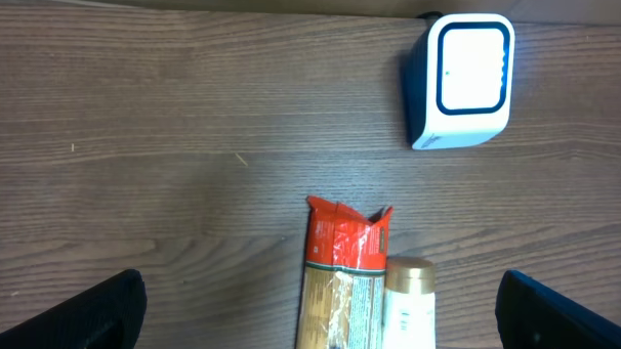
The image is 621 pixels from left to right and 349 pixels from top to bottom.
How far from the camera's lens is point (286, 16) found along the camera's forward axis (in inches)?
15.20

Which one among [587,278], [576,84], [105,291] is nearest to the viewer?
[105,291]

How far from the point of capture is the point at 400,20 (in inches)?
15.69

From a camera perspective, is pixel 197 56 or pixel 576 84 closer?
pixel 197 56

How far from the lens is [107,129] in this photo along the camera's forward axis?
352 millimetres

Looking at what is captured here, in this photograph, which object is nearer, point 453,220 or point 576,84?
point 453,220

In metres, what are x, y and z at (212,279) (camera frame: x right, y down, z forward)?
(-0.100, 0.108, 0.343)

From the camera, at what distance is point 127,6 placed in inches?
14.60

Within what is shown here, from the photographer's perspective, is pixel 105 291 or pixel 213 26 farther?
pixel 213 26

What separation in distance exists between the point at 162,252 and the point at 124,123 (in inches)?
5.62

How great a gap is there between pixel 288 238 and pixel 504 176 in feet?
0.862

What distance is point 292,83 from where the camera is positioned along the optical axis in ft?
1.237

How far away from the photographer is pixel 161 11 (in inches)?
14.72

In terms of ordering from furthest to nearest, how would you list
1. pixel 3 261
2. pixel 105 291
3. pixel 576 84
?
pixel 576 84, pixel 3 261, pixel 105 291

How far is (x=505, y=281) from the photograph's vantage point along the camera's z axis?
0.086m

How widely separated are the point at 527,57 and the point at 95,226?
534mm

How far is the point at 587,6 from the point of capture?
388 mm

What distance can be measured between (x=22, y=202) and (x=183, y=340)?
0.214m

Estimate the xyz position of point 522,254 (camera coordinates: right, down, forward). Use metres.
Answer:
(0.244, 0.092, 0.377)

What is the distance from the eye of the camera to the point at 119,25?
1.206 feet

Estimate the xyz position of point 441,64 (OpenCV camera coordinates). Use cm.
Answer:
(12.4, -10.4, 31.2)

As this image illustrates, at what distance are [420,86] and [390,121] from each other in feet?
0.189

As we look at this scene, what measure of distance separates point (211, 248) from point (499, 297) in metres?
0.306
